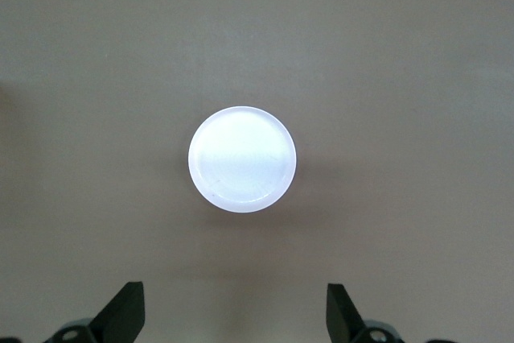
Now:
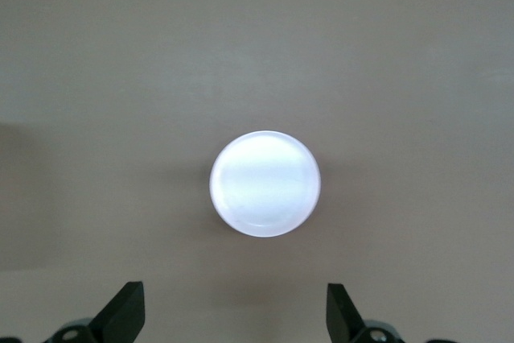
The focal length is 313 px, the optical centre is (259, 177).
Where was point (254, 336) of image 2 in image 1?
[225, 310]
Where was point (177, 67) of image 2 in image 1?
[161, 36]
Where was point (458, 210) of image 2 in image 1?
[435, 200]
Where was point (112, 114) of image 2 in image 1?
[95, 80]
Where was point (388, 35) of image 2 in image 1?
[376, 18]
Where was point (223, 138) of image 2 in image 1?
[204, 111]
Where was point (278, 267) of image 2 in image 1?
[252, 244]
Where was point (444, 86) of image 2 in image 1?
[428, 74]
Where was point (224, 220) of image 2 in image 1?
[200, 193]
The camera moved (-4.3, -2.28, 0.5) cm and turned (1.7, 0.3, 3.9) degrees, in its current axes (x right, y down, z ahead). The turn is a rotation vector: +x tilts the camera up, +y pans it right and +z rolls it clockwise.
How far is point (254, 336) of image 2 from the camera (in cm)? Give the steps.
Match in image 1: (225, 310)
Lens distortion: small
With the camera's turn undone = (225, 310) rotated by (-1.7, -0.3, -3.9) degrees = (232, 323)
Disparity in x = 232 - 254 = -22 px
Pixels from centre = 232 - 259 = -27 px
Depth = (focal length * move right - pixels from centre * move ahead) / disparity = (313 * (-4.3) - (-27) * 0.5) / (-22) = (-1345.9 - (-13.5)) / (-22) = -1332.4 / (-22) = 60.6 cm
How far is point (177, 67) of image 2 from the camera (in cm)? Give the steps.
Match in image 1: (161, 36)
Lens distortion: small
With the camera's turn undone = (161, 36) rotated by (-1.7, -0.3, -3.9) degrees = (151, 54)
Disparity in x = 151 - 177 = -26 px
Pixels from centre = 151 - 259 = -108 px
Depth = (focal length * move right - pixels from centre * move ahead) / disparity = (313 * (-4.3) - (-108) * 0.5) / (-26) = (-1345.9 - (-54)) / (-26) = -1291.9 / (-26) = 49.7 cm
